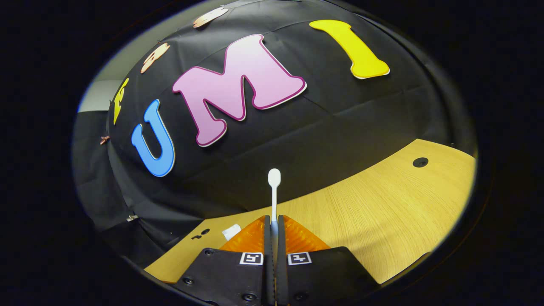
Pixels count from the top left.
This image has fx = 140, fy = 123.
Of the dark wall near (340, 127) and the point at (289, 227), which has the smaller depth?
point at (289, 227)
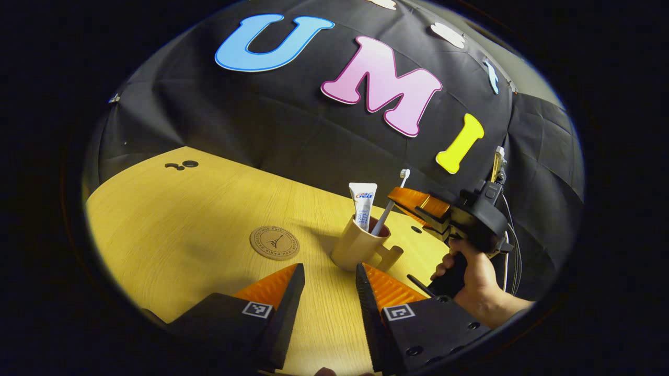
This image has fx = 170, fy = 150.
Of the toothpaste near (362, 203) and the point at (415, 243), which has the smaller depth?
toothpaste near (362, 203)
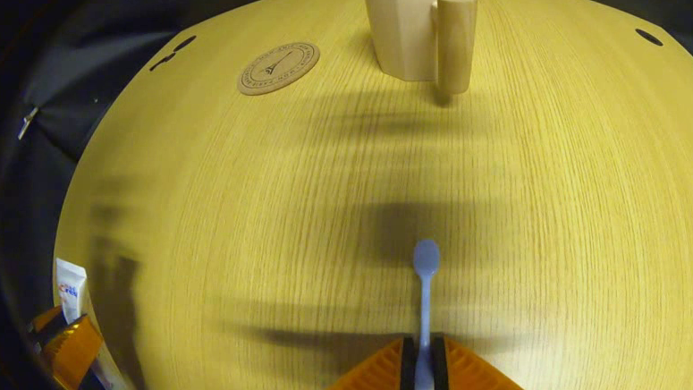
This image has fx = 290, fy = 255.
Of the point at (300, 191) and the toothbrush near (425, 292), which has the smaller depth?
toothbrush near (425, 292)
